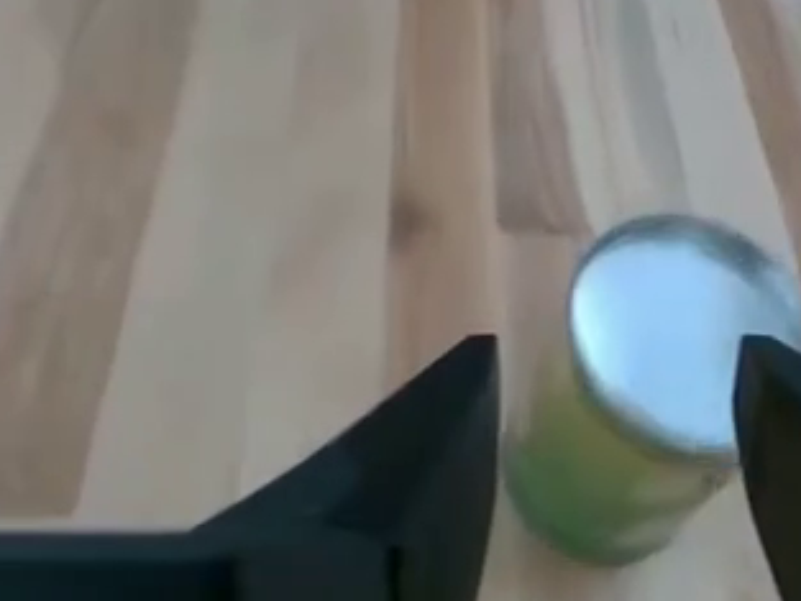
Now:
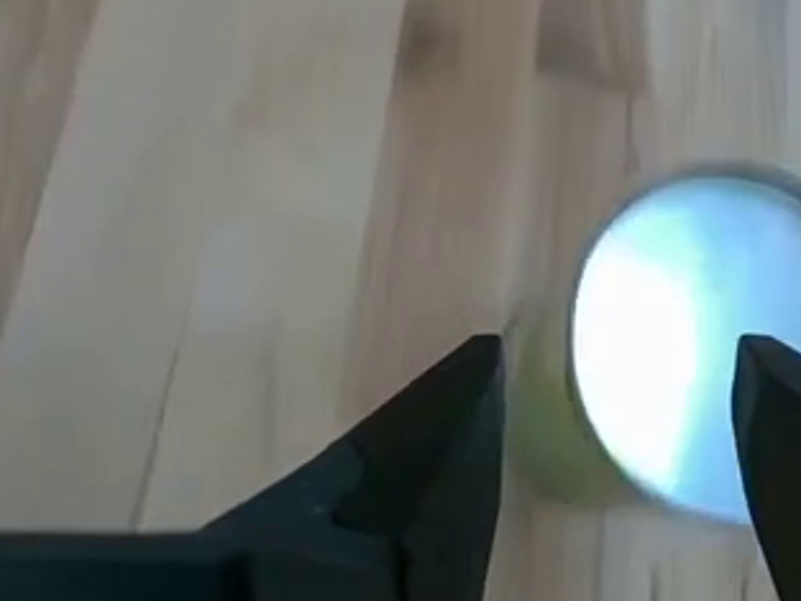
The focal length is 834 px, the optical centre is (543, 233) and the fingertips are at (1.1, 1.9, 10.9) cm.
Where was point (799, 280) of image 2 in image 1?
[737, 318]
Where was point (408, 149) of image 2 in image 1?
[406, 296]
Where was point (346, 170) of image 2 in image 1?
[358, 318]
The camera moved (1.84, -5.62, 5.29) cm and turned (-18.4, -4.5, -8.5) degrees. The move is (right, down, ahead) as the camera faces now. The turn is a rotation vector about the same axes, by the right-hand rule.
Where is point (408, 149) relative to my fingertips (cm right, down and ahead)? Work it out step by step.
In image 1: (406, 296)
Lens distortion: small
Corrected for the turn = (406, 296) rotated by (18.4, 4.5, 8.5) degrees = (482, 9)
Shift in y = 9 − 149 = -140 px
Pixels from centre = 9 − 233 = -224 px
Depth = (focal length × move down − pixels from centre × move ahead) / shift = (834 × (-5.62) − (-224) × 5.29) / (-140) = (-4687.08 − (-1184.96)) / (-140) = -3502.12 / (-140) = 25.0 cm
Right of the camera = (x − centre x) × depth / focal length = (408 − 543) × 25.0 / 834 = -4.0 cm
Down from the camera = (y − centre y) × depth / focal length = (149 − 233) × 25.0 / 834 = -2.5 cm
From the fingertips = (right, down, depth) − fingertips = (-4.0, -2.5, 25.0) − (1.1, 1.9, 10.9) = (-5.1, -4.4, 14.1) cm
Between the fingers? no
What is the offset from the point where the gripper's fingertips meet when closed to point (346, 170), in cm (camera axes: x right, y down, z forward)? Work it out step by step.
In image 1: (358, 318)
Lens distortion: small
Corrected for the turn = (358, 318) rotated by (18.4, 4.5, 8.5) degrees = (432, 24)
Shift in y = 24 − 170 = -146 px
Pixels from centre = 24 − 233 = -209 px
Depth = (focal length × move down − pixels from centre × move ahead) / shift = (834 × (-5.62) − (-209) × 5.29) / (-146) = (-4687.08 − (-1105.61)) / (-146) = -3581.47 / (-146) = 24.5 cm
Right of the camera = (x − centre x) × depth / focal length = (346 − 543) × 24.5 / 834 = -5.8 cm
Down from the camera = (y − centre y) × depth / focal length = (170 − 233) × 24.5 / 834 = -1.9 cm
From the fingertips = (right, down, depth) − fingertips = (-5.8, -1.9, 24.5) − (1.1, 1.9, 10.9) = (-6.9, -3.8, 13.6) cm
Between the fingers? no
